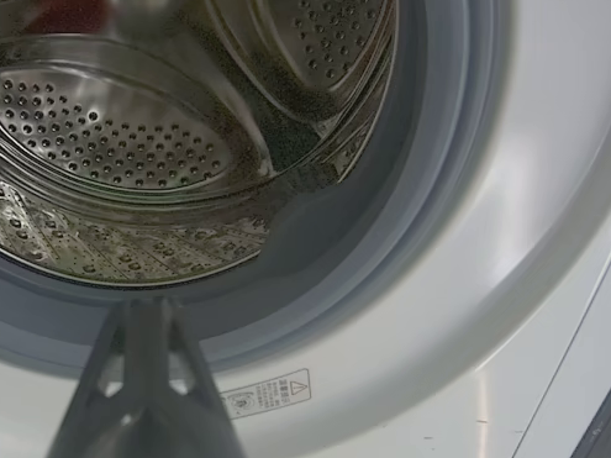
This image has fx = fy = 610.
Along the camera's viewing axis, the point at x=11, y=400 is 0.357 meters out.
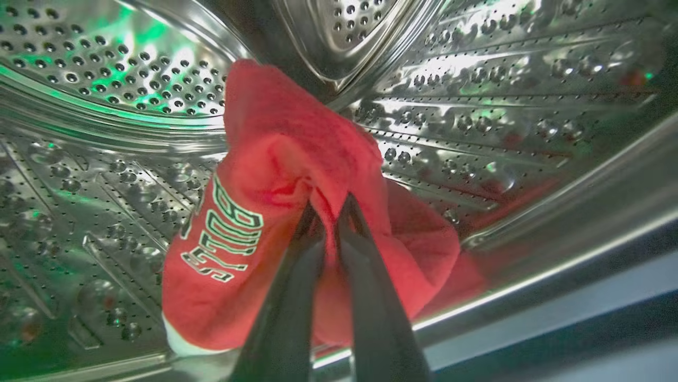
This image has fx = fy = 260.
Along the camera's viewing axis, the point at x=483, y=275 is 0.135 meters out.
